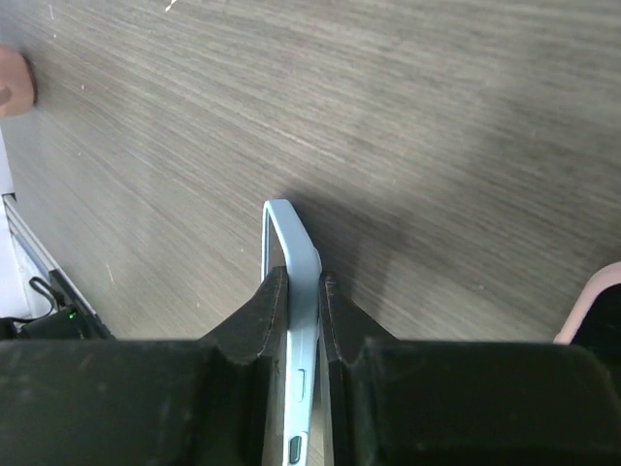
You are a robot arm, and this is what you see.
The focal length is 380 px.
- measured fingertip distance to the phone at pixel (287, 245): 1.6 centimetres
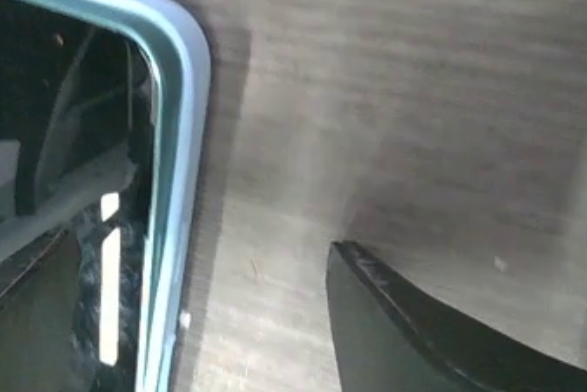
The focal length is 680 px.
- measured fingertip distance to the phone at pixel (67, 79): 5.0 centimetres
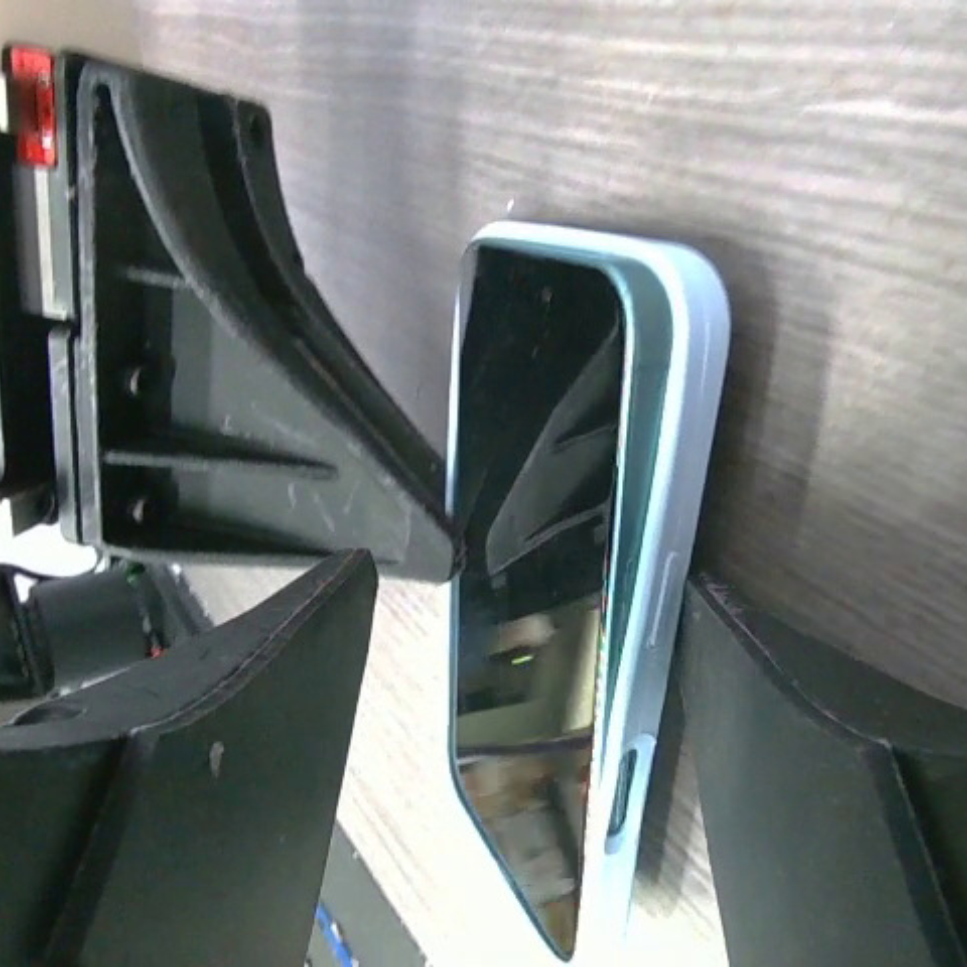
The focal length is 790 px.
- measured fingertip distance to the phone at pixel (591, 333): 4.7 centimetres
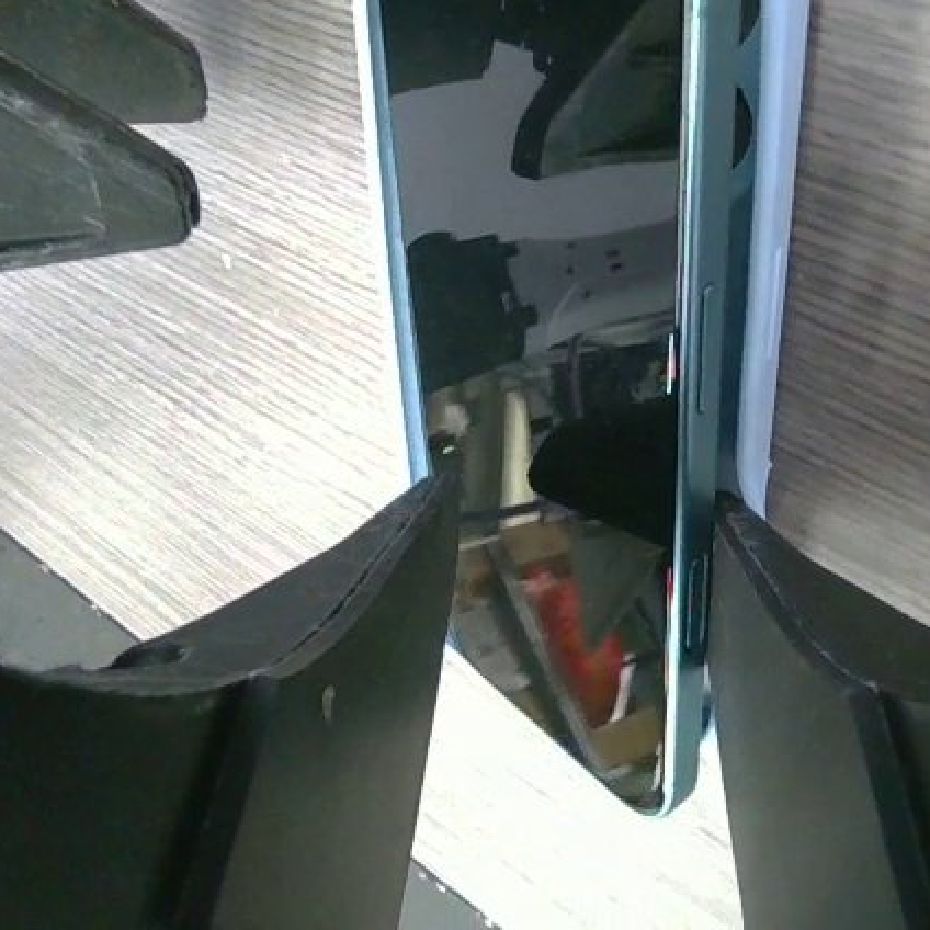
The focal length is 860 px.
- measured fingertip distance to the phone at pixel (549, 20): 7.7 centimetres
